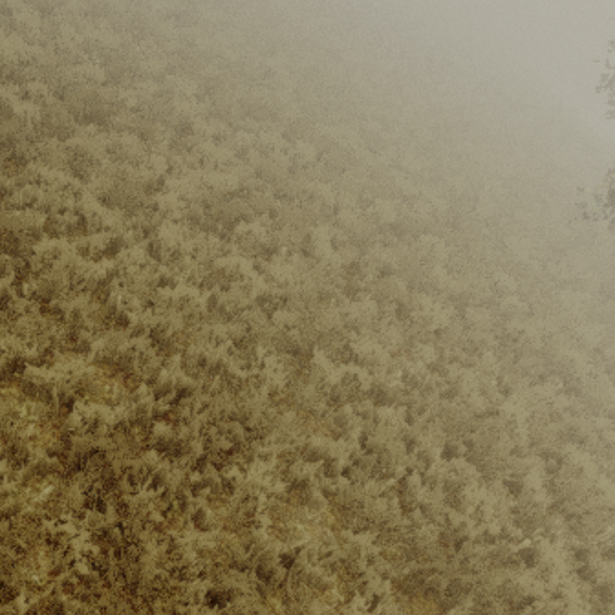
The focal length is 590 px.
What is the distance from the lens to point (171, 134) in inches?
428

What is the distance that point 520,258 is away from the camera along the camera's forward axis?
13.2 metres

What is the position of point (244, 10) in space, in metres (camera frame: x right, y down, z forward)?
(-2.39, -10.76, 21.26)

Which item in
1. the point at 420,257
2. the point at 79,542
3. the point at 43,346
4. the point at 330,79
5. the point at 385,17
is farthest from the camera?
the point at 385,17

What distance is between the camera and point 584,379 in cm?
1008

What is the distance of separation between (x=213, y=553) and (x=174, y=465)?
2.89 ft

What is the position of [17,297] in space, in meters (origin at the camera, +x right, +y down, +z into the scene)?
(-3.06, -0.11, 5.82)

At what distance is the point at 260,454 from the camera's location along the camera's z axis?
19.2 ft

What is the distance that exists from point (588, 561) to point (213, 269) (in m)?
5.68

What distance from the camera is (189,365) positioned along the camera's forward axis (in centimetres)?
644

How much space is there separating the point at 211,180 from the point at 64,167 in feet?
7.87

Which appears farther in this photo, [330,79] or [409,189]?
[330,79]

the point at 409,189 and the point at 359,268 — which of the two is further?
the point at 409,189

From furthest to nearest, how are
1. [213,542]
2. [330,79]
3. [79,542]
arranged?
[330,79] > [213,542] > [79,542]

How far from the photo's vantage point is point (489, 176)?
18278 millimetres

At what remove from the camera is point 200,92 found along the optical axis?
13.1m

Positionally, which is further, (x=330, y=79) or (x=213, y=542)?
(x=330, y=79)

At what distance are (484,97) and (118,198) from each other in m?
23.9

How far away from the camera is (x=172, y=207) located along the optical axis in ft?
27.6

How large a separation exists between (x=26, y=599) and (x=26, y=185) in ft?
17.5

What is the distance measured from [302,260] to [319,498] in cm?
399
